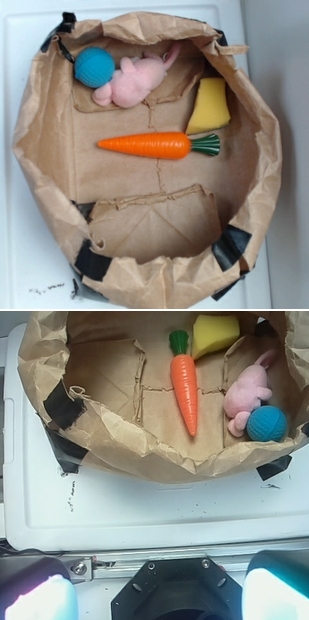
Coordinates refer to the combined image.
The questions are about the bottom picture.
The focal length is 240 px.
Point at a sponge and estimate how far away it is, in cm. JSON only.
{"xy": [213, 333], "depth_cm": 26.2}
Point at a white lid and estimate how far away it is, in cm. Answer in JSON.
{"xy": [183, 507], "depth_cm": 27.7}
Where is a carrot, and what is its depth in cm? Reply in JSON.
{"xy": [184, 382], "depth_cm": 26.7}
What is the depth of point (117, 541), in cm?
27.6
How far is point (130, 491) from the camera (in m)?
0.280
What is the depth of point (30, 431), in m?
0.287
